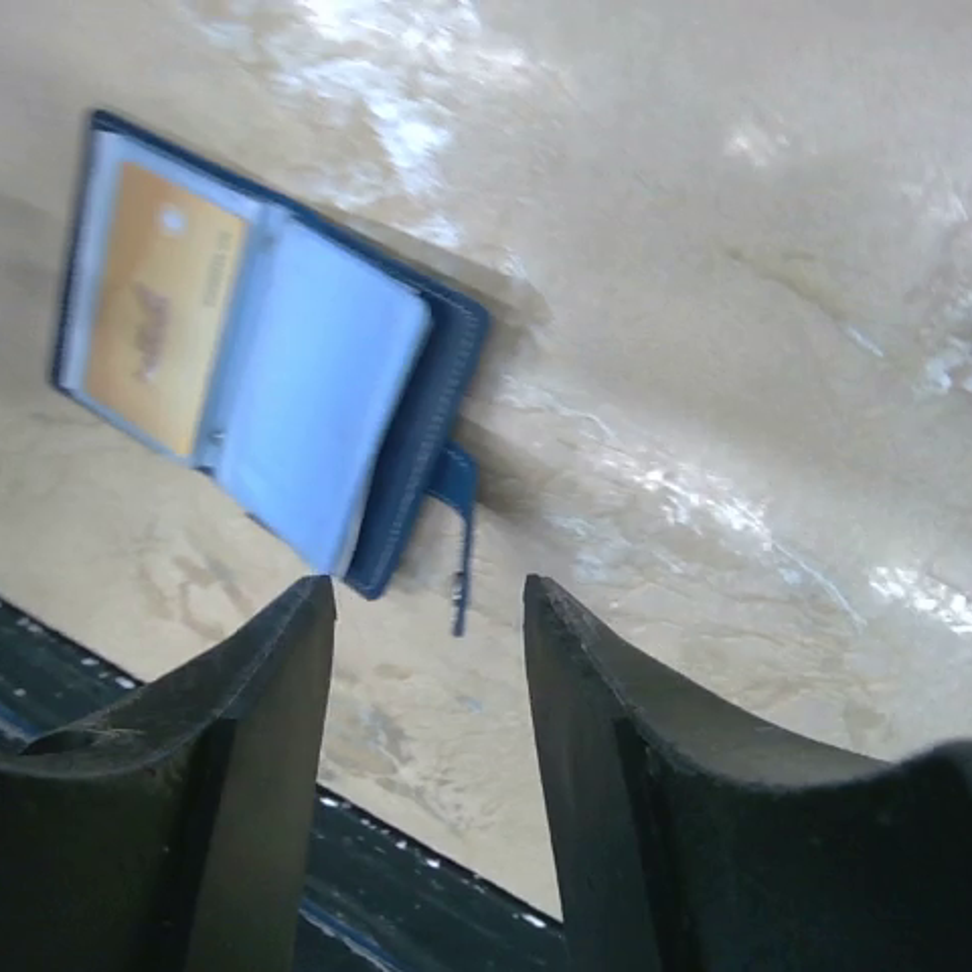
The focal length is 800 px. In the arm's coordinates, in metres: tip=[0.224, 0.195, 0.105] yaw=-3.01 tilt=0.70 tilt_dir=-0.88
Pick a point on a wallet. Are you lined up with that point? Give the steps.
Wallet: at (241, 333)
Where the gripper would land, going straight down: (562, 468)
Gap right in the image ≈ -0.102 m
Gap up in the image ≈ 0.037 m
Image right, in the arm's axes = (cos(yaw), sin(yaw)) = (cos(-3.01), sin(-3.01)) = (-0.991, -0.131)
Image up, in the arm's axes = (-sin(yaw), cos(yaw)) = (0.131, -0.991)
Move = gap right * image right + gap up * image up = -0.102 * (-0.991, -0.131) + 0.037 * (0.131, -0.991) = (0.106, -0.023) m
Target = tip + move = (0.224, 0.195) + (0.106, -0.023) = (0.330, 0.172) m
Distance to move = sqrt(0.106^2 + (-0.023)^2) = 0.108 m
Lined up (within 0.02 m)? 0.108 >= 0.02, so no
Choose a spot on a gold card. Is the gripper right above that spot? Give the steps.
Gold card: at (175, 252)
Where the gripper would land, going straight down: (562, 468)
Gap right in the image ≈ -0.126 m
Gap up in the image ≈ 0.061 m
Image right, in the arm's axes = (cos(yaw), sin(yaw)) = (cos(-3.01), sin(-3.01)) = (-0.991, -0.131)
Image up, in the arm's axes = (-sin(yaw), cos(yaw)) = (0.131, -0.991)
Move = gap right * image right + gap up * image up = -0.126 * (-0.991, -0.131) + 0.061 * (0.131, -0.991) = (0.133, -0.044) m
Target = tip + move = (0.224, 0.195) + (0.133, -0.044) = (0.357, 0.151) m
Distance to move = sqrt(0.133^2 + (-0.044)^2) = 0.140 m
Lined up (within 0.02 m)? 0.140 >= 0.02, so no
